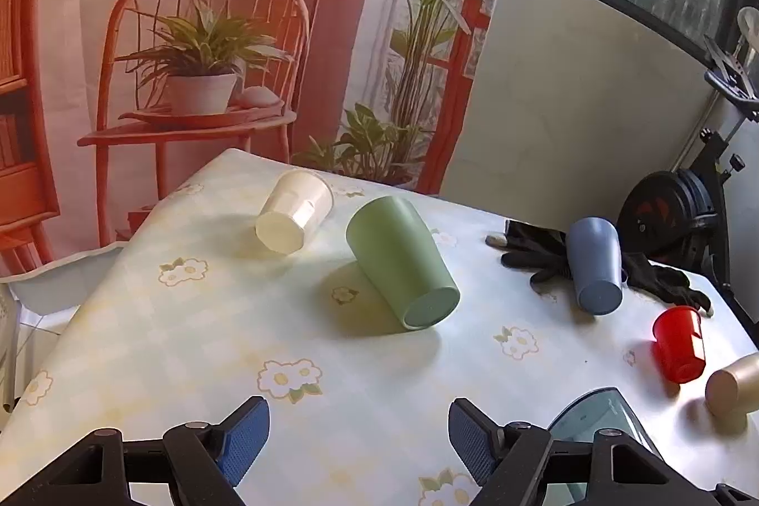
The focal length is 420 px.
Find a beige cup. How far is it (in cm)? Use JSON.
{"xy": [298, 205], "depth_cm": 35.1}
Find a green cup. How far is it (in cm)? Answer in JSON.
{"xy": [393, 248], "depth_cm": 32.0}
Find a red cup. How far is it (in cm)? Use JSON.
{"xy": [678, 346], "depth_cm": 32.8}
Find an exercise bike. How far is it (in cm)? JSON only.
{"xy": [672, 217], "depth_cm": 101.0}
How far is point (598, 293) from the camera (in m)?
0.377
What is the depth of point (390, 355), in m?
0.308
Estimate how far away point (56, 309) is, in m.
0.799
